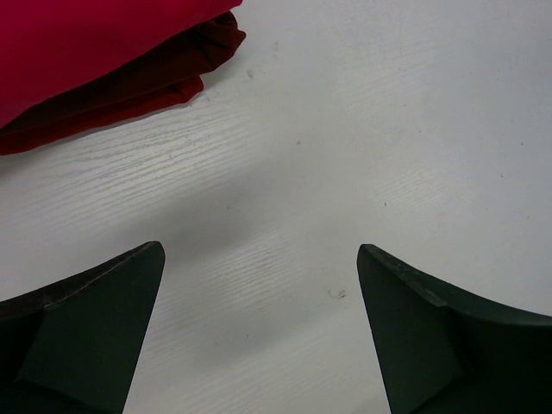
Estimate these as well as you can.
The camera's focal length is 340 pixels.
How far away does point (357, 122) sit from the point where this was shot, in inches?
10.9 inches
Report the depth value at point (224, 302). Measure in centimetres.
25.6 centimetres
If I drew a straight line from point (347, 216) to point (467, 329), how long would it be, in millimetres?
212 millimetres
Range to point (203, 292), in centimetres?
25.1 centimetres
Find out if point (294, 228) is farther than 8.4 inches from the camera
yep
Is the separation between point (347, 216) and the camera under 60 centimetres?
yep
